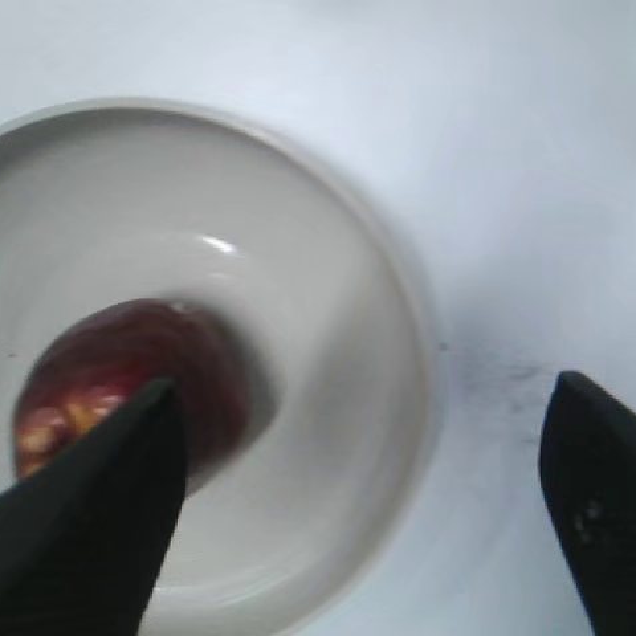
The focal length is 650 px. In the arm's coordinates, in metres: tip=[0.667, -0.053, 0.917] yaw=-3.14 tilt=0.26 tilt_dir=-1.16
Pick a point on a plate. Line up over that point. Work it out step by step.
Plate: at (88, 208)
Spot straight below the gripper: (397, 296)
Error right in the image ~ -0.116 m
Error up in the image ~ 0.033 m
Image right, in the arm's axes = (cos(yaw), sin(yaw)) = (cos(-3.14), sin(-3.14)) = (-1.000, -0.002)
Image up, in the arm's axes = (-sin(yaw), cos(yaw)) = (0.002, -1.000)
Move = error right * image right + error up * image up = -0.116 * (-1.000, -0.002) + 0.033 * (0.002, -1.000) = (0.116, -0.033) m
Goal = tip + move = (0.667, -0.053) + (0.116, -0.033) = (0.783, -0.086) m
Length of the move = sqrt(0.116**2 + (-0.033)**2) = 0.121 m
Lined up before moving (within 0.02 m)? 0.121 >= 0.02, so no
